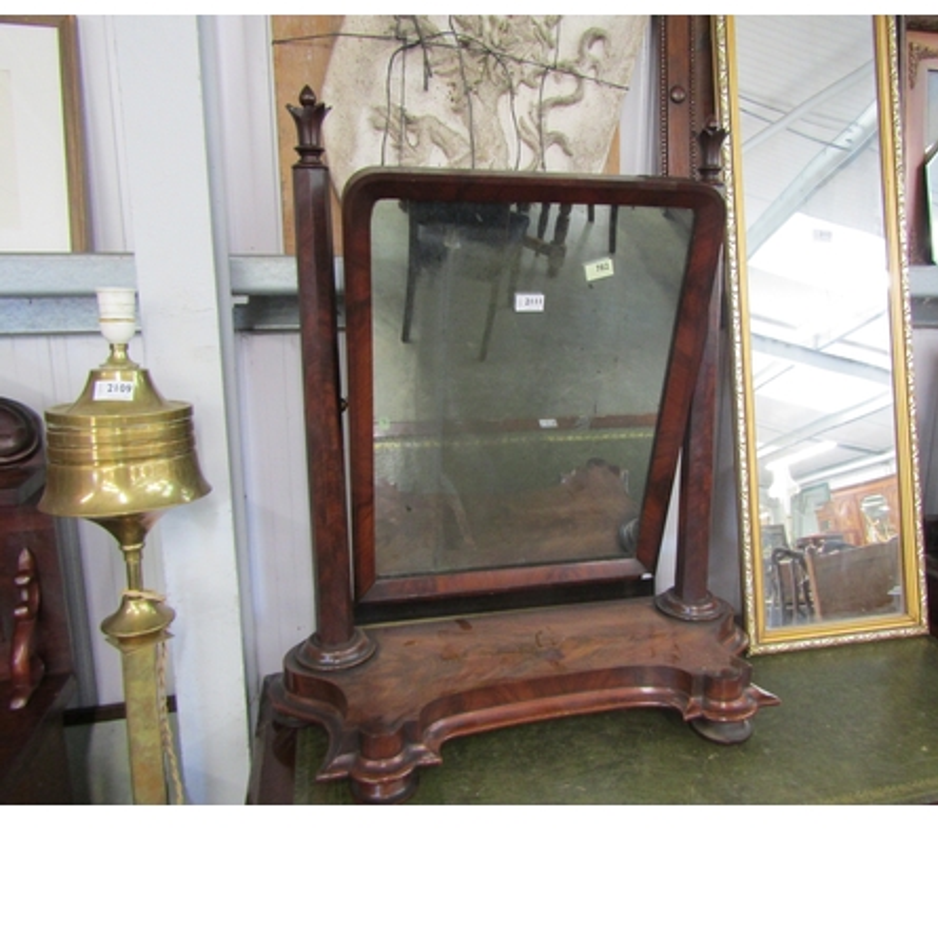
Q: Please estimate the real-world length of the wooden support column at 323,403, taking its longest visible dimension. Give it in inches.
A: Approximately 24.8 inches
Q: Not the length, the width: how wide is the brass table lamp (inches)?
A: Approximately 6.8 inches
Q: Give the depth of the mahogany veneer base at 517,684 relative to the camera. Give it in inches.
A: Approximately 37.9 inches
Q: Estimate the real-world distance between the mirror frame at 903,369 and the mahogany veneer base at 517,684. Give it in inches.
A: Approximately 28.7 inches
